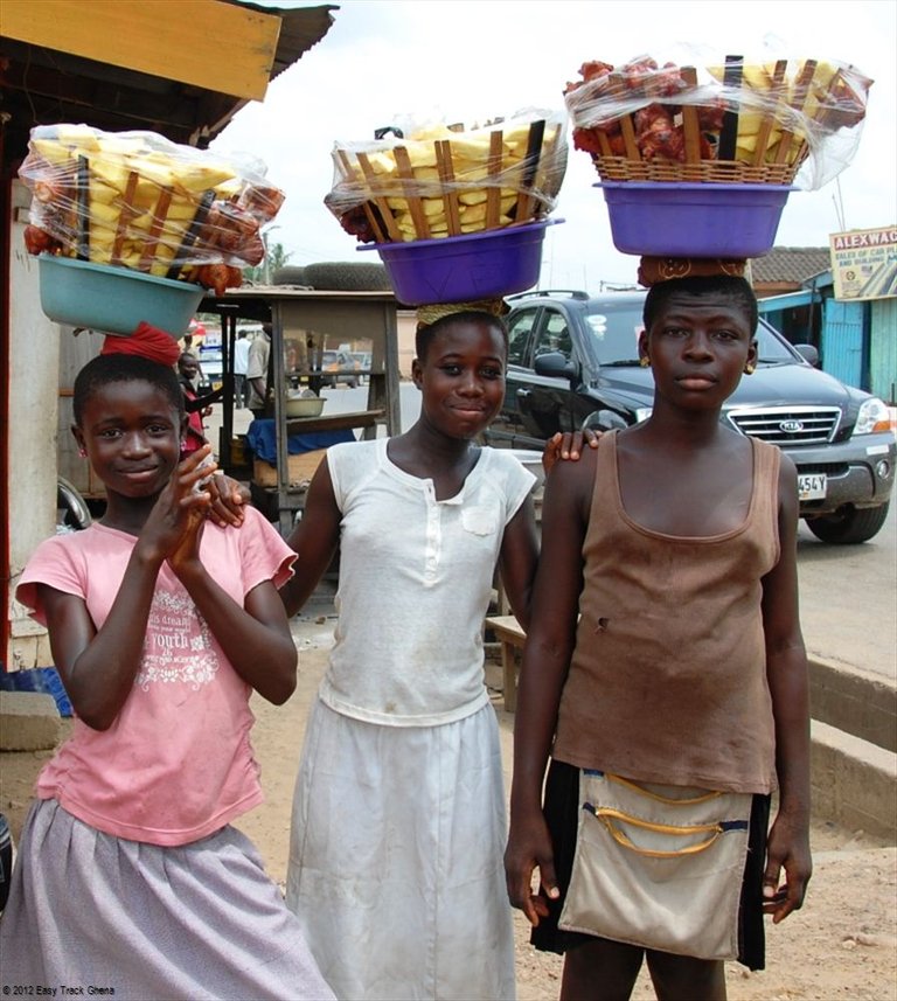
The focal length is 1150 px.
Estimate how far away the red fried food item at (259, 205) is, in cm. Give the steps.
Edge pixels: (244, 188), (278, 213)
Real size ≈ 7.7 cm
Size in the image = sqrt((278 - 244)^2 + (213 - 188)^2) = 42 px
Distance = focal length * real size / size in the image = 1150 * 7.7 / 42 = 210.8 cm
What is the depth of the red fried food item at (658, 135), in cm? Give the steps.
Edge pixels: (656, 103), (656, 158)
Real size ≈ 9.5 cm
Size in the image = 158 - 103 = 55 px
Distance = focal length * real size / size in the image = 1150 * 9.5 / 55 = 198.6 cm
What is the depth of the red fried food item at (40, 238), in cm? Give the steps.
Edge pixels: (26, 227), (59, 253)
Real size ≈ 7.7 cm
Size in the image = sqrt((59 - 26)^2 + (253 - 227)^2) = 42 px
Distance = focal length * real size / size in the image = 1150 * 7.7 / 42 = 210.8 cm
